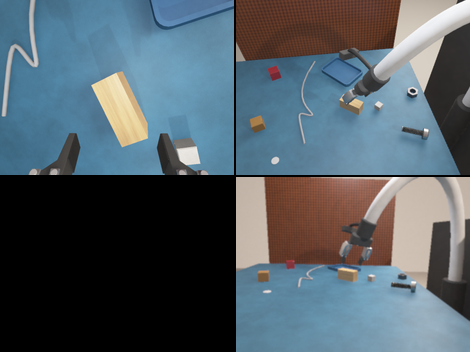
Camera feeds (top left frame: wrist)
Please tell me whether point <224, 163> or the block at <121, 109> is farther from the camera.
Point <224, 163>
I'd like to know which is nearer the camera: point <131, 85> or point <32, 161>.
Point <131, 85>
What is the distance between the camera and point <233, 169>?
19.1 cm
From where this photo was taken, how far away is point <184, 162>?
17.9 cm
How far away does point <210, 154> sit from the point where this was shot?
19.4 cm
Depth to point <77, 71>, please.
21.4 cm
